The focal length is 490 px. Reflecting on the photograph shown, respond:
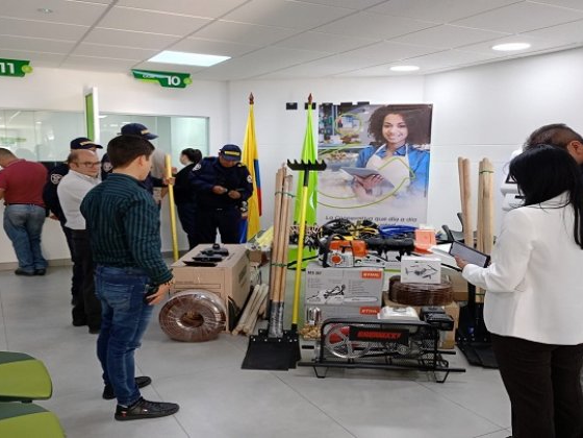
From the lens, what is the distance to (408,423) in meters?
2.74

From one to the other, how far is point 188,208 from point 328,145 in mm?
1950

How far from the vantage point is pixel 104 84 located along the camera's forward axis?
257 inches

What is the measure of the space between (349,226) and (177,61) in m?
3.03

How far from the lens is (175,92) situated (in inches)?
274

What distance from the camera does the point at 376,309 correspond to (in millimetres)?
3755

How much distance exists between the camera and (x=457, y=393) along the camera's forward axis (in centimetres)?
311

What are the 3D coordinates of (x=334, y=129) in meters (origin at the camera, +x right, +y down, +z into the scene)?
(0.54, -1.11, 6.10)

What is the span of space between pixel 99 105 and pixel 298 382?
490cm

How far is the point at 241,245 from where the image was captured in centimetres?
507

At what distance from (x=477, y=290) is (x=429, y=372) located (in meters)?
0.85

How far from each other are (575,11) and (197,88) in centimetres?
495

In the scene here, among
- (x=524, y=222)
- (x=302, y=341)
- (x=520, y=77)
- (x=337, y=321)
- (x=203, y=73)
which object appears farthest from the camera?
(x=203, y=73)

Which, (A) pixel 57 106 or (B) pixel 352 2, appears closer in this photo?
(B) pixel 352 2

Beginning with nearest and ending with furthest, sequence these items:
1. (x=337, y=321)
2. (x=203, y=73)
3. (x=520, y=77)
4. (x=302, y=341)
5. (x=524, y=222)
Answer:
1. (x=524, y=222)
2. (x=337, y=321)
3. (x=302, y=341)
4. (x=520, y=77)
5. (x=203, y=73)

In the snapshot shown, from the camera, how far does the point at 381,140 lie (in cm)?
597

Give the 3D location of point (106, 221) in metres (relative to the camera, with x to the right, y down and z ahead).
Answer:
(-0.90, 0.01, 2.38)

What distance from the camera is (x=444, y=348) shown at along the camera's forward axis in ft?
12.2

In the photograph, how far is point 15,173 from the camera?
225 inches

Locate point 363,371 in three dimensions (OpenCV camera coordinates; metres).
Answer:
(0.51, 1.07, 3.43)

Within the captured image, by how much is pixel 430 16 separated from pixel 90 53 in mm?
3611

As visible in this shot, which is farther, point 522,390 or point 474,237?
point 474,237

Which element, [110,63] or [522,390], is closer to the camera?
[522,390]
